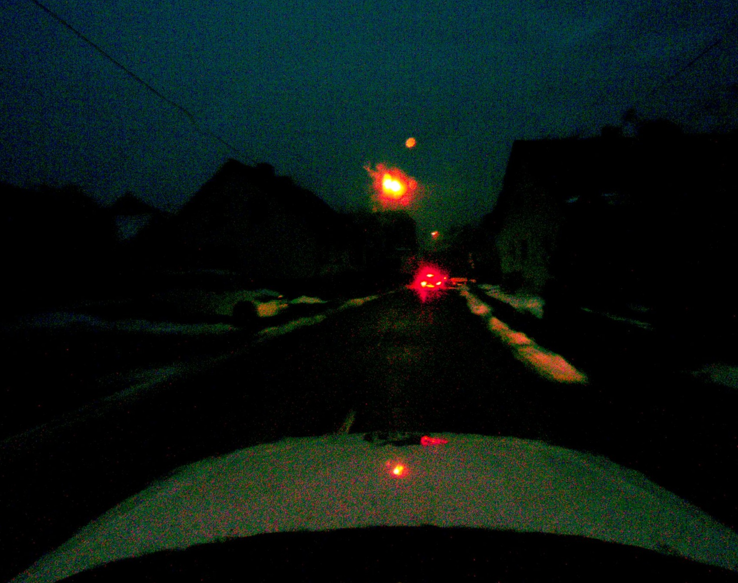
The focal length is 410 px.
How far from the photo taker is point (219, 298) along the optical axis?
13.6 m

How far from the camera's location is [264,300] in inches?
527

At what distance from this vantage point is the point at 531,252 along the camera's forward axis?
2302cm

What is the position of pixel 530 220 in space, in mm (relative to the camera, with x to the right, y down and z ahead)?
(9220, -3998, 22879)

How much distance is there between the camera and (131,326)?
12356 mm

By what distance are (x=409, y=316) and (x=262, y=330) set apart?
214 inches

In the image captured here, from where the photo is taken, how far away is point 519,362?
6946 millimetres

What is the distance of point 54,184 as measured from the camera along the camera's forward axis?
14.4m

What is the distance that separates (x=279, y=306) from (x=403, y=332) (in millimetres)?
4772

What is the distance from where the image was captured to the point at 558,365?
19.6ft

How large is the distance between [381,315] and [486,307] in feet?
13.5

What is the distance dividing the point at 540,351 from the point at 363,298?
18250 mm

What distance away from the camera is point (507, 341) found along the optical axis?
341 inches

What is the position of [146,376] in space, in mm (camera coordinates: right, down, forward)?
(-3372, 1273, 6580)

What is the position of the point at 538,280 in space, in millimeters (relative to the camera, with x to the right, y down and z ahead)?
(9401, -584, 22338)

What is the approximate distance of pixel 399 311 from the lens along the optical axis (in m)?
16.4
